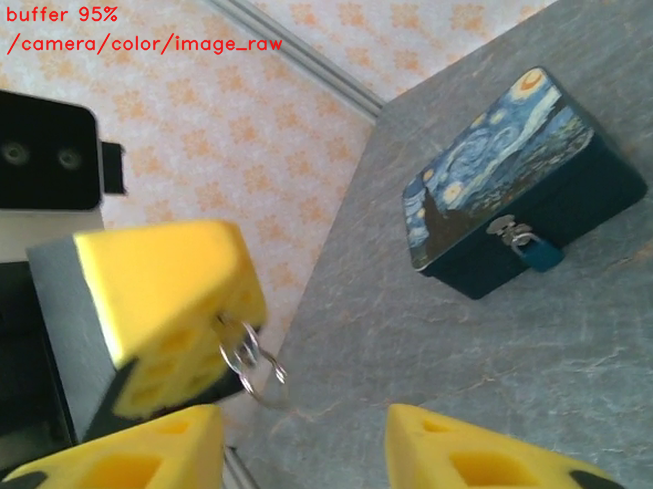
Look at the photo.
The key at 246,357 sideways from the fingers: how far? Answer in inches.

Left by 0.8 inches.

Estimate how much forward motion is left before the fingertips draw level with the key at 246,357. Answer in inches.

1.8 inches.

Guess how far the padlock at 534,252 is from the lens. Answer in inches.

13.8 inches.

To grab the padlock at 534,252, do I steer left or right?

Right.

